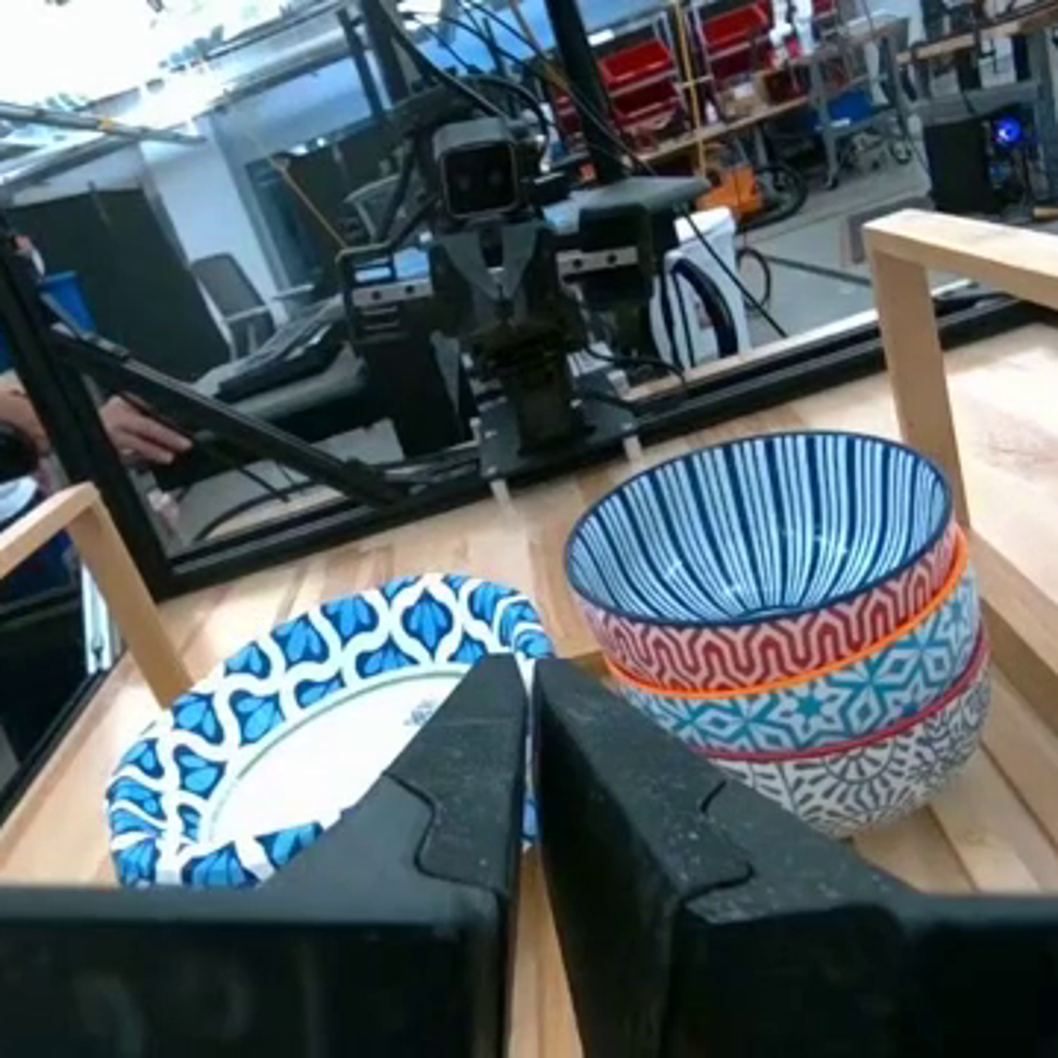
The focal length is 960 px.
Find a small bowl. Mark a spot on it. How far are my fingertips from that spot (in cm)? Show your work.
Where the fingertips would meet: at (536, 696), depth ≈ 10.9 cm
Small bowl: at (762, 553), depth ≈ 35.9 cm
Forward = object depth - fingertip depth = 35.9 - 10.9 = 25.0 cm
Right of the fingertips ≈ 10.9 cm
Down from the fingertips ≈ -1.1 cm
Straight-line distance = √(forward² + right² + down²) = √(25.0² + 10.9² + (-1.1)²) = 27.3 cm
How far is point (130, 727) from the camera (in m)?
0.594
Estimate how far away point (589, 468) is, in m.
0.759
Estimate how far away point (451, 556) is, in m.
0.691
